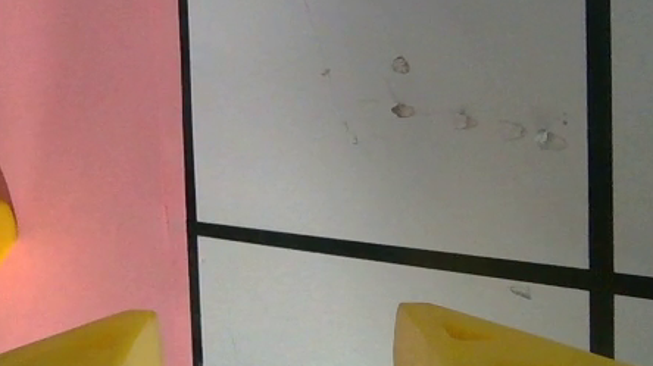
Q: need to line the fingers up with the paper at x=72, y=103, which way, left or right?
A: Left, that's it.
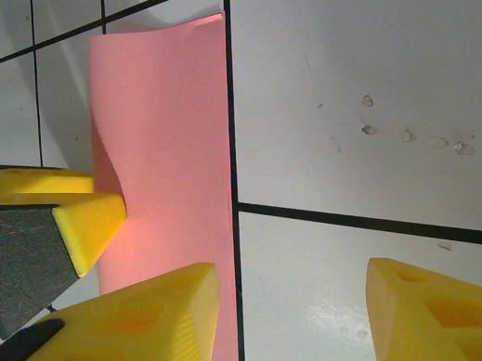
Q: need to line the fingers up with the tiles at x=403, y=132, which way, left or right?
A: Right, that's it.
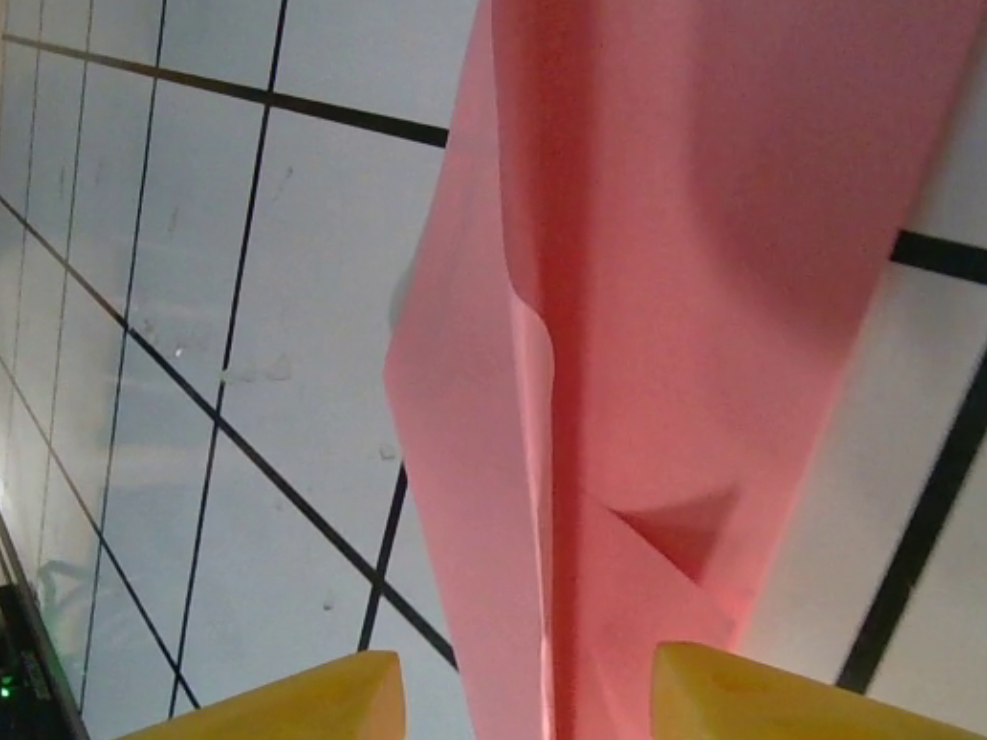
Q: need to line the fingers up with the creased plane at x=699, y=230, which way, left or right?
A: Right, that's it.
